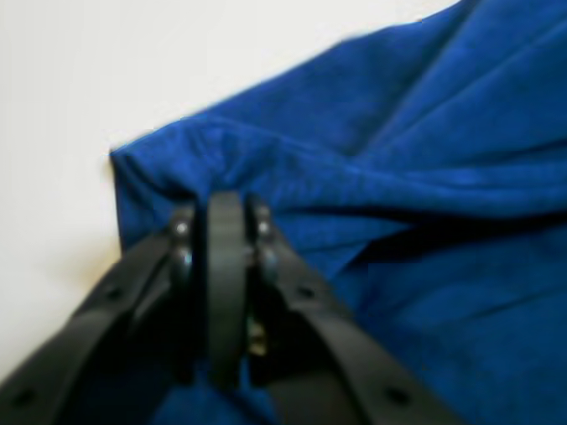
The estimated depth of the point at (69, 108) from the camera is 8 in.
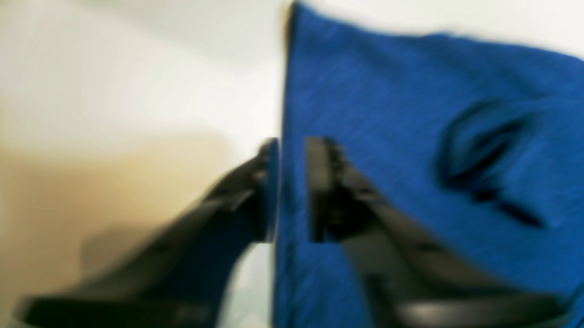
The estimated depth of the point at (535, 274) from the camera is 8 in.
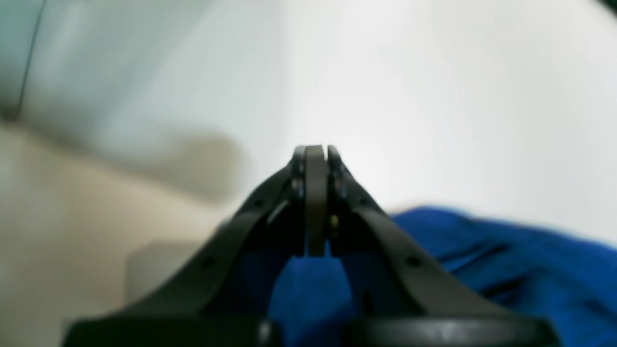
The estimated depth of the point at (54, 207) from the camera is 6 in.
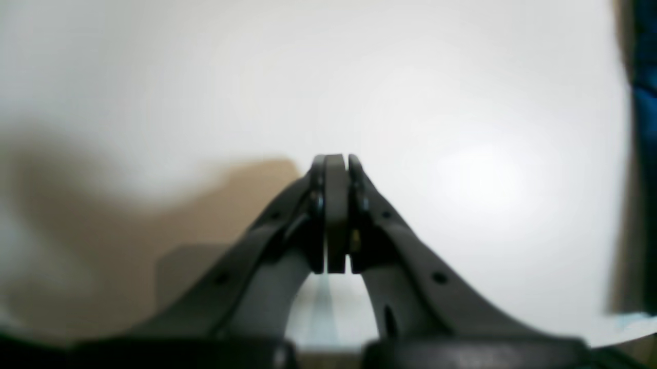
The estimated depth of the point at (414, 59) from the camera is 6 in.
